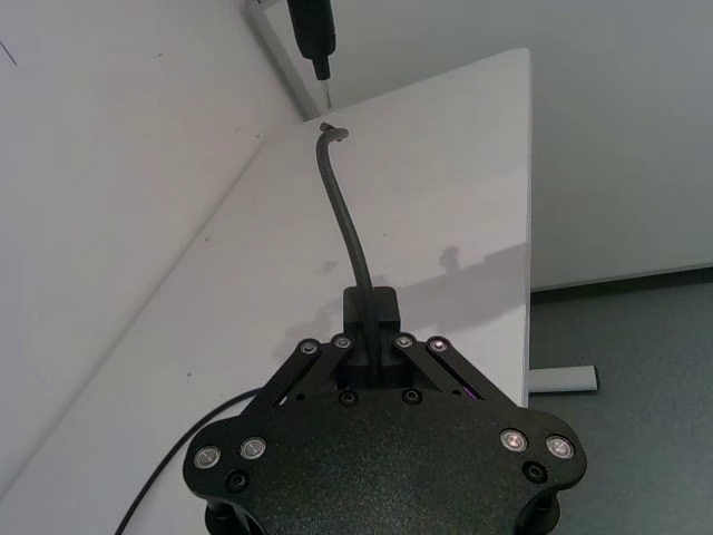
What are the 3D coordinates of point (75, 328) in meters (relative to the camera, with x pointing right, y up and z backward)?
(-0.375, -0.089, -0.576)

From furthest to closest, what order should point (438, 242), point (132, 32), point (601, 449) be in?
point (601, 449) > point (132, 32) > point (438, 242)

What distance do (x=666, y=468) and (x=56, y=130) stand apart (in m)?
1.23

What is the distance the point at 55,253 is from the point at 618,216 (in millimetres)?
1175

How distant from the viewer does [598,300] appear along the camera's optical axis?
1.26 m

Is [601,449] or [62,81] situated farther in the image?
[601,449]

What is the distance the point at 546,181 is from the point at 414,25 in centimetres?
48.3

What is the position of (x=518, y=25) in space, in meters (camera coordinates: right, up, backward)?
(0.316, 0.465, -0.858)

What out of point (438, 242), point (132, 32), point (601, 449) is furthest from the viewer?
point (601, 449)

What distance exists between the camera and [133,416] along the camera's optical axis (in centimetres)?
46.2

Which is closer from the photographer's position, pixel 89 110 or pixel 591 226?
pixel 89 110

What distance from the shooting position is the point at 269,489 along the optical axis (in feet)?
0.33

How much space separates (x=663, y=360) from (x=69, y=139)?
1.29 meters

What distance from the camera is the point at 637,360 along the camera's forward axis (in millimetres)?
1080

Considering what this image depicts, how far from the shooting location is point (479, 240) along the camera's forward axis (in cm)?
43.4

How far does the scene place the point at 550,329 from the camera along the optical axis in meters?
1.25

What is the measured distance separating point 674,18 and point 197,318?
3.225 ft

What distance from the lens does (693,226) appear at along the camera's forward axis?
3.505 feet

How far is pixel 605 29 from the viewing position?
841 mm

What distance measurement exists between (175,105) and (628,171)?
98.4 cm

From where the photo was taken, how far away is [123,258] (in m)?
0.65

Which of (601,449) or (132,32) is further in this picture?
(601,449)

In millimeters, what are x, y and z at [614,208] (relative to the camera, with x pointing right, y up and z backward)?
(635, 129, -1081)
